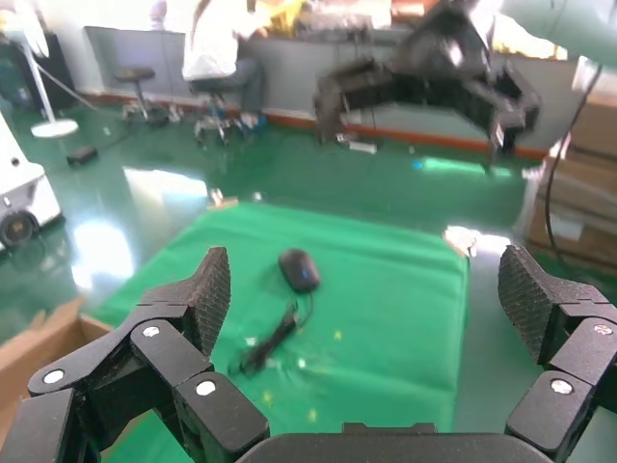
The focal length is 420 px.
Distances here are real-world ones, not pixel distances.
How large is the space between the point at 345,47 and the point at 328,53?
0.452 feet

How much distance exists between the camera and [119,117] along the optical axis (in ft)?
12.23

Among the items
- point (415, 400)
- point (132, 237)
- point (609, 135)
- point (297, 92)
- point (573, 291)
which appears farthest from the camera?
point (297, 92)

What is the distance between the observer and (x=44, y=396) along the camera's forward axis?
8.8cm

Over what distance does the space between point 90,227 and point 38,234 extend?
23.1 centimetres

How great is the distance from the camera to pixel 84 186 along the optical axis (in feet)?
8.59

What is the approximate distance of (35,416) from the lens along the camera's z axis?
83 millimetres

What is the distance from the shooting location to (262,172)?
276.7cm

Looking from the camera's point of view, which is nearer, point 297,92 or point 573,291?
point 573,291

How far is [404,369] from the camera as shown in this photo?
55.8cm

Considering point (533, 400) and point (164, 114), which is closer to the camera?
point (533, 400)

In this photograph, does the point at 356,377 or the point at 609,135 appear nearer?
the point at 356,377

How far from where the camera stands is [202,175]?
8.984 ft

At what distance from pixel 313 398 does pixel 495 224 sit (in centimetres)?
191.5

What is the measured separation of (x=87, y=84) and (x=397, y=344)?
175.72 inches

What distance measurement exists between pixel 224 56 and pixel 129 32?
4.358ft

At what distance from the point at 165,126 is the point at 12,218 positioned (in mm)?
1743

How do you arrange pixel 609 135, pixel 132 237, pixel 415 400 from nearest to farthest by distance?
1. pixel 415 400
2. pixel 609 135
3. pixel 132 237

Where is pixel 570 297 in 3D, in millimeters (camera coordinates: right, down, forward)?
(75, 19, 115)

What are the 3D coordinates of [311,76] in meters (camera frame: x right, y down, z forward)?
(0.034, -1.201, 3.271)

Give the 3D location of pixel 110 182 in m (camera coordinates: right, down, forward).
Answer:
(-1.202, -0.297, 2.652)

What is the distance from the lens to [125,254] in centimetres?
201.4

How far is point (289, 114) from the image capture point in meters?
3.48
